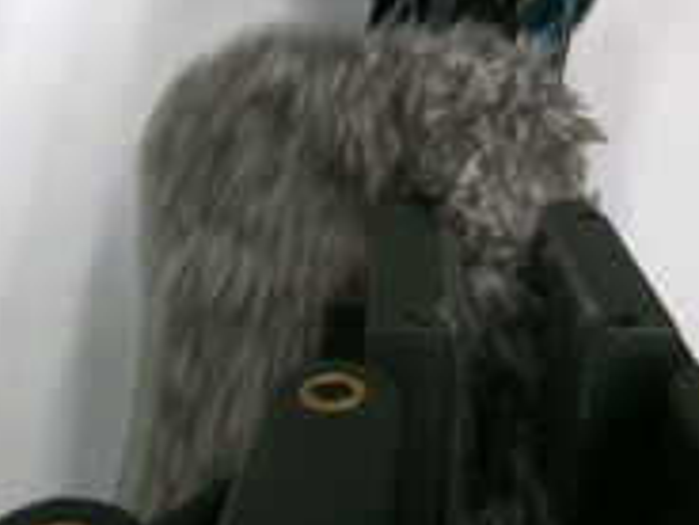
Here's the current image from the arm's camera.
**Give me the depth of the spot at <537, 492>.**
3.4 inches

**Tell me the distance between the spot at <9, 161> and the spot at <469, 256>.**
5.0 inches

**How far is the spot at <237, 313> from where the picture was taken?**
3.8 inches

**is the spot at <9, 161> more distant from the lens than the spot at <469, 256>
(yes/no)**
Yes

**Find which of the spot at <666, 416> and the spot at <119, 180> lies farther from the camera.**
The spot at <119, 180>

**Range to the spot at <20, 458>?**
6.7 inches

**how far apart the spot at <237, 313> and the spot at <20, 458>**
3.7 inches

